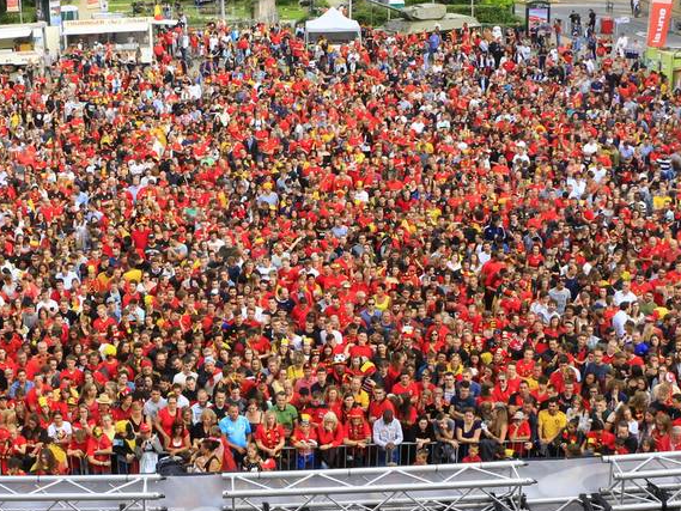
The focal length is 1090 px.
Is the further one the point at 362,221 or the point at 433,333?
the point at 362,221

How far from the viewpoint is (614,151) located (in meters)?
23.0

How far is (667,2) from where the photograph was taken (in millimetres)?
29941

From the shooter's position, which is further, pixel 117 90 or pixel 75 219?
pixel 117 90

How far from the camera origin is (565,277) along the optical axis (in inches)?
642

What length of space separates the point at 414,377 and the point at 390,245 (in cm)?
459

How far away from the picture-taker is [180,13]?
187ft

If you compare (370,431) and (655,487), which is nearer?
(655,487)

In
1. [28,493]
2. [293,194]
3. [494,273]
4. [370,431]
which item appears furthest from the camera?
[293,194]

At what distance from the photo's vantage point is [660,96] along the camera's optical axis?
94.7 feet

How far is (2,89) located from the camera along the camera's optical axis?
101 ft

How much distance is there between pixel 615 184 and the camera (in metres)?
20.9

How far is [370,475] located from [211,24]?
38.1m

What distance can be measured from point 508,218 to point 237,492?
37.2ft

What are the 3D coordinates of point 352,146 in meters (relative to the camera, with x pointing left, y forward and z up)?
(-0.23, 23.10, 2.31)

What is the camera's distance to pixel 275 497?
27.9 feet

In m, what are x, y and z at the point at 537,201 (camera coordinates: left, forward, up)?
(-3.43, 19.69, 0.96)

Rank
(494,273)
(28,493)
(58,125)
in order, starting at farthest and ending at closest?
(58,125), (494,273), (28,493)

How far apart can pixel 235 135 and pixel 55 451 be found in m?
13.9

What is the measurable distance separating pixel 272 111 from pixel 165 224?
29.0 ft

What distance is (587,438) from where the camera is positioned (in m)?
12.0

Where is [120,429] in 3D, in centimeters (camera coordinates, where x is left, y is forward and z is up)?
(235, 1150, -186)

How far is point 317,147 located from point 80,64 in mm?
14292
